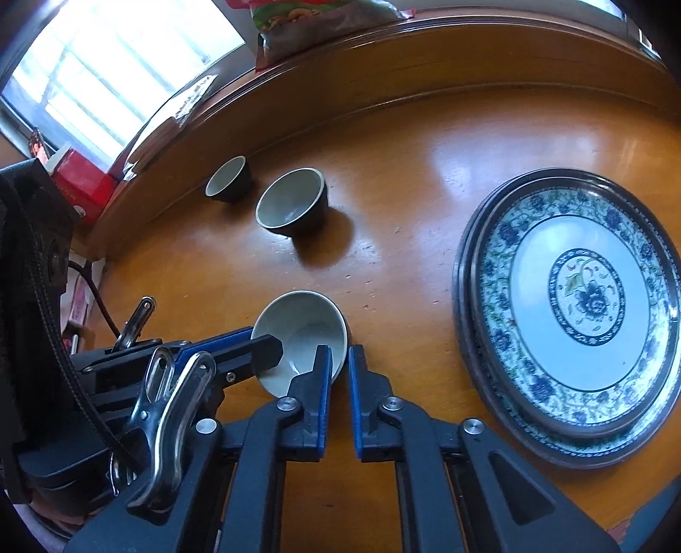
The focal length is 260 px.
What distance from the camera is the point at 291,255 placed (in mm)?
191

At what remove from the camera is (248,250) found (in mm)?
217

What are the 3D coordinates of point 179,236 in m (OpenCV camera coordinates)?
(-0.212, -0.065, 0.294)

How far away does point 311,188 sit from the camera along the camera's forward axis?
185mm

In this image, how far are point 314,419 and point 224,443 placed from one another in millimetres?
29

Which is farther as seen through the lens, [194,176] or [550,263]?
[194,176]

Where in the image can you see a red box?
(81, 187)

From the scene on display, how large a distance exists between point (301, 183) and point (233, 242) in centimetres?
9.1

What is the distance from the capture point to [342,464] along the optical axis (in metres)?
0.12

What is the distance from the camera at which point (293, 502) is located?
0.12 metres

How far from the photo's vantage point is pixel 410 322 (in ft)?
0.45

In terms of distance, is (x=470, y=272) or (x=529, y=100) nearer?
(x=470, y=272)

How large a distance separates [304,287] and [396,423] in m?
0.12

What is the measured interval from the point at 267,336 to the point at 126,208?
43.6cm

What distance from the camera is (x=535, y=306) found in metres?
0.10

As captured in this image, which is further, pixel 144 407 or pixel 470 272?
pixel 470 272

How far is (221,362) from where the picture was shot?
109mm

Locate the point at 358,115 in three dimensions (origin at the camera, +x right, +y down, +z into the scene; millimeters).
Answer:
(18, -182, 237)

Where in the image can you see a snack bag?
[315,25]
